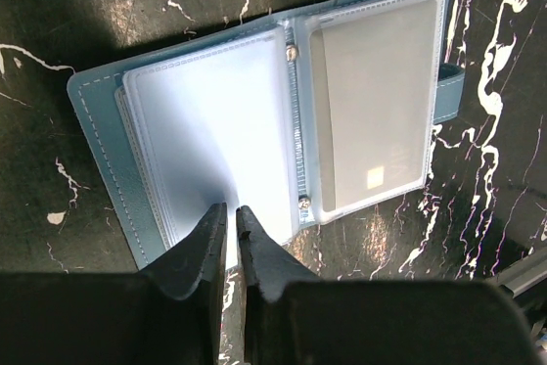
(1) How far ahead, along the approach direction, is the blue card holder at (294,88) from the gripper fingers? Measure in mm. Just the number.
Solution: 36
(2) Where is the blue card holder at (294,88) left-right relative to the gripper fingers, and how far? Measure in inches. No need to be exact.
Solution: 1 right
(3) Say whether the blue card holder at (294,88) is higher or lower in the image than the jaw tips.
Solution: higher
